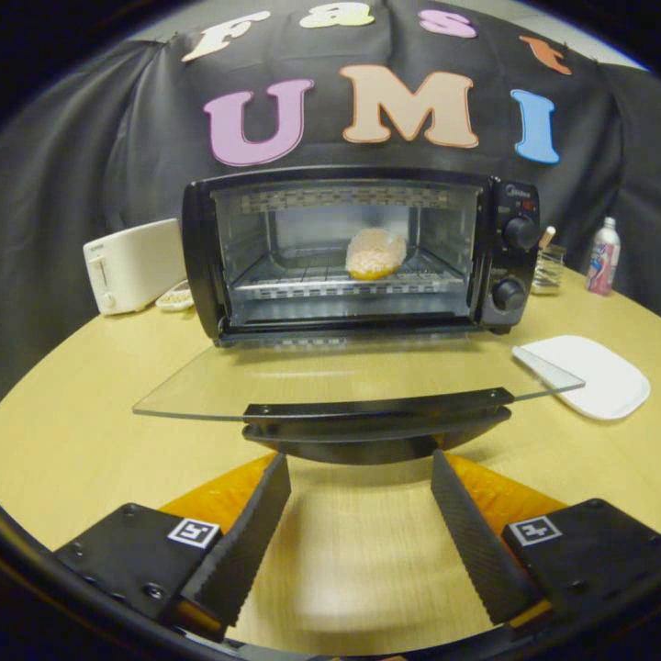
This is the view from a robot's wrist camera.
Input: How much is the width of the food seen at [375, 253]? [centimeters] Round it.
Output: Somewhere near 6 centimeters.
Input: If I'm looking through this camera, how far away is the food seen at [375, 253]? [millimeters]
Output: Estimated at 266 millimeters.
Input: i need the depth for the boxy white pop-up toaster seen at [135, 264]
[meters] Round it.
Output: It's about 0.38 meters away.
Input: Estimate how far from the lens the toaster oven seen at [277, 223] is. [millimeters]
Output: It's roughly 395 millimeters from the lens.
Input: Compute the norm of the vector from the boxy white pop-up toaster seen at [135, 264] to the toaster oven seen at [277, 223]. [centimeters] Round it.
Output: About 26 centimeters, straight-line.
